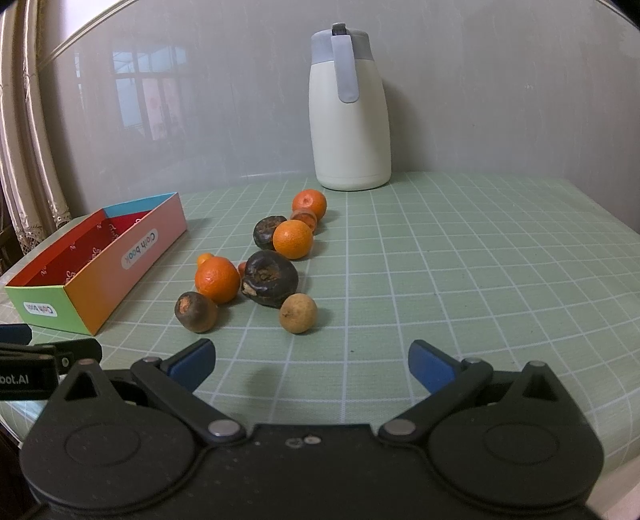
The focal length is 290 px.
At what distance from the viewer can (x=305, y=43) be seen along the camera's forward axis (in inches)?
16.28

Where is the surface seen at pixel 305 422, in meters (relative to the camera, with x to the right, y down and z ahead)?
(-0.004, 0.076, 0.139)

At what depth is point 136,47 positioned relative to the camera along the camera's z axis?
422mm

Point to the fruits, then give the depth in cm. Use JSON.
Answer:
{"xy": [271, 278], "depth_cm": 22.0}

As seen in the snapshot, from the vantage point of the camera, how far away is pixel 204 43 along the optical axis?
422 mm

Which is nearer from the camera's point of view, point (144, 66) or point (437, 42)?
point (437, 42)

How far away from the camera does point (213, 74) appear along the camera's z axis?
1.506 feet

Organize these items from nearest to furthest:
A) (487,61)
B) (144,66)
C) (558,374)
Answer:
(558,374)
(487,61)
(144,66)

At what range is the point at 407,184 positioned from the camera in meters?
0.452

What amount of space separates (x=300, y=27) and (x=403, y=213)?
39.3 centimetres

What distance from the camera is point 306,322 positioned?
189mm

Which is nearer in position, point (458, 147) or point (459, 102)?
point (459, 102)

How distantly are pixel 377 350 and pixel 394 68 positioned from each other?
48.6 cm

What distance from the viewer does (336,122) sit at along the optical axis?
0.385 m

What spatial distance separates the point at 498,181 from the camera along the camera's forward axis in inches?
17.40

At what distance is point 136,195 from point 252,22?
0.479m

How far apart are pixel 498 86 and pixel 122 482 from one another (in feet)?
2.136

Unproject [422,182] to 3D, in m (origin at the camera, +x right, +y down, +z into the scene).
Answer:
(0.180, -0.149, 0.452)
